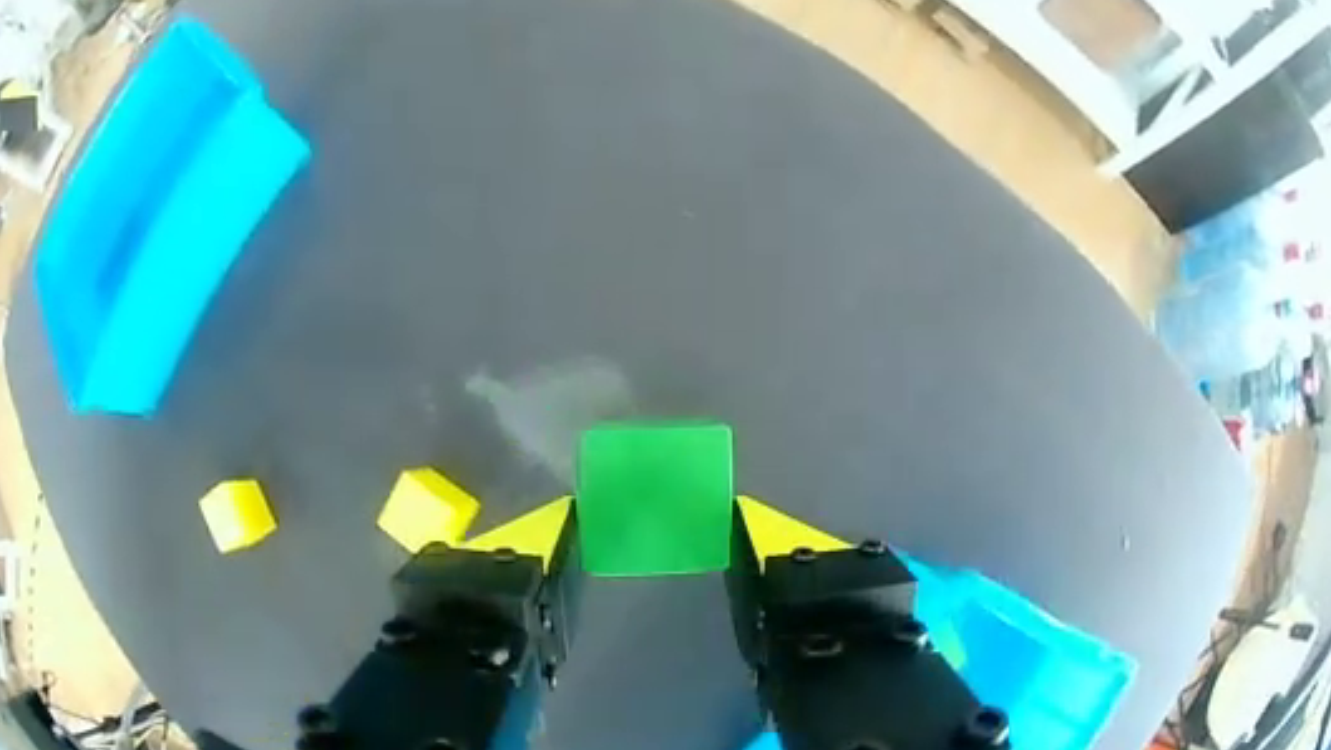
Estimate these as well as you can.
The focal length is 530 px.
[INFO] the green cube @ [655, 484] measured width: 0.029 meters
[INFO] sensor-to-green cube @ [655, 484] distance: 0.092 meters
